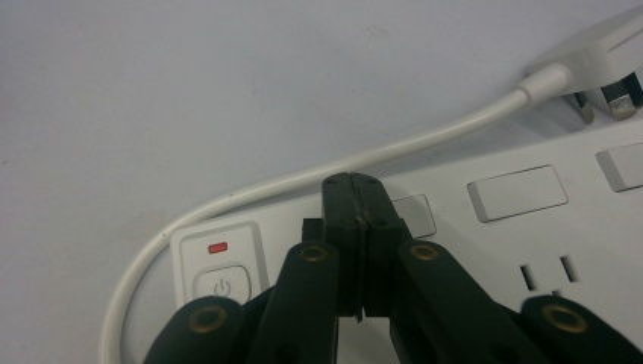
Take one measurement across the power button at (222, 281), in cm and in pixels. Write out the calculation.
Actual span: about 1.9 cm
Edge pixels: (197, 278), (250, 286)
Span in the image = sqrt((250 - 197)^2 + (286 - 278)^2) = 54 px
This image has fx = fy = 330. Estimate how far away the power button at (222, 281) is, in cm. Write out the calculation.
Distance from the camera = focal length * actual span / span in the image = 330 * 1.9 / 54 = 11.6 cm
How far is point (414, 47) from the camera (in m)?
0.16
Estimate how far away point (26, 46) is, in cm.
18.5
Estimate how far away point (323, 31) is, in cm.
16.5
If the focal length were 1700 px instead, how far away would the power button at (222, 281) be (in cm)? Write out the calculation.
Distance from the camera = focal length * actual span / span in the image = 1700 * 1.9 / 54 = 59.8 cm
